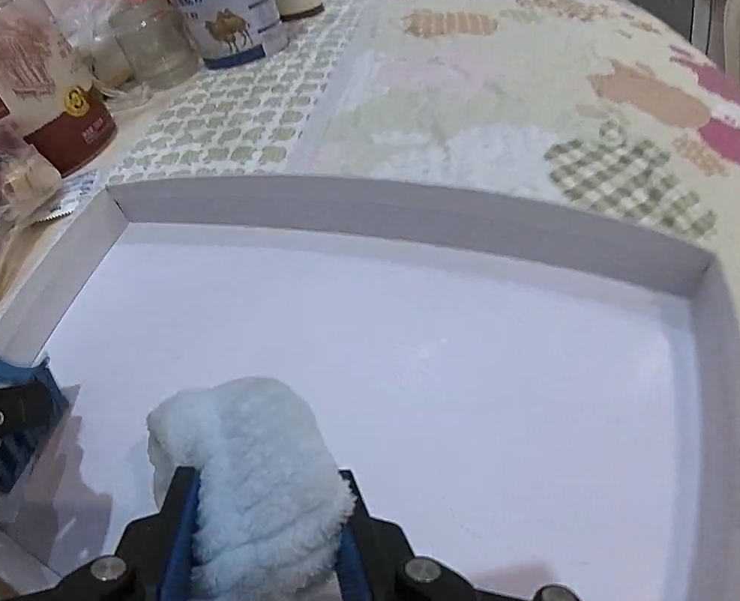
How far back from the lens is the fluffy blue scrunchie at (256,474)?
0.101m.
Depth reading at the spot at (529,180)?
0.250m.
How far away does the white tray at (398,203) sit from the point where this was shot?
0.211m.
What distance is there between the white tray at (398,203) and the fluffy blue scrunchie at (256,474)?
0.145m.
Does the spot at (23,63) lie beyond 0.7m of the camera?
No.
